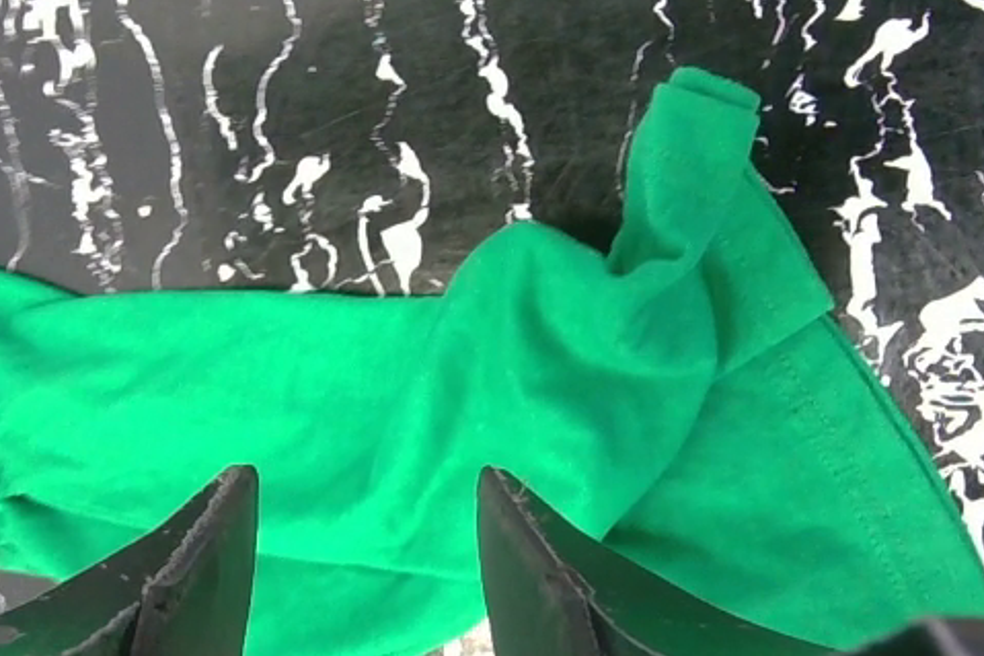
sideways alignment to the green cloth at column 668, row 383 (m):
right 0.09
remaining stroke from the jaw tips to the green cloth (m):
0.07
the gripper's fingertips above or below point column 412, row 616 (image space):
above
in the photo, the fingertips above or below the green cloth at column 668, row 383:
below
